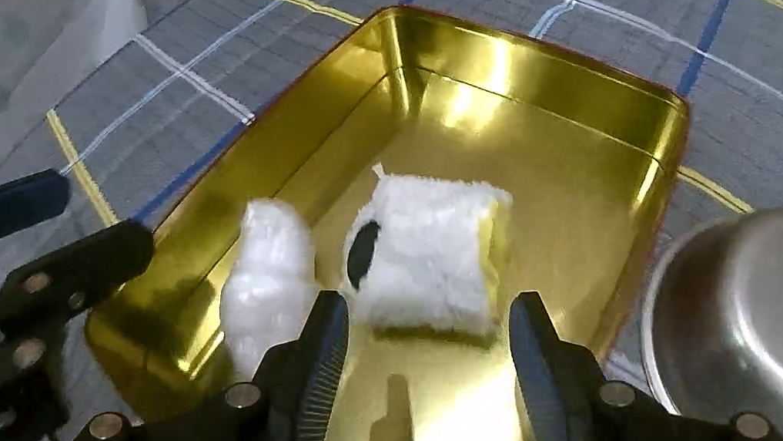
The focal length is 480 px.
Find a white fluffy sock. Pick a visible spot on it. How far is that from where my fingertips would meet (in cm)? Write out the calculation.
Where the fingertips would meet: at (431, 314), depth ≈ 12.9 cm
White fluffy sock: at (432, 262), depth ≈ 16.7 cm
Forward = object depth - fingertip depth = 16.7 - 12.9 = 3.8 cm
Right of the fingertips ≈ 0.1 cm
Down from the fingertips ≈ -0.8 cm
Total distance = sqrt(forward^2 + right^2 + down^2) = sqrt(3.8^2 + 0.1^2 + (-0.8)^2) = 3.9 cm
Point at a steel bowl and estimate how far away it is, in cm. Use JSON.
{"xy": [761, 297], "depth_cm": 14.3}
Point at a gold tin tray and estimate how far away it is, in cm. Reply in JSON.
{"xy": [506, 75], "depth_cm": 25.3}
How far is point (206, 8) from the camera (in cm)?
38.2
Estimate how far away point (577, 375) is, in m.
0.080
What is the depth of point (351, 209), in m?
0.235
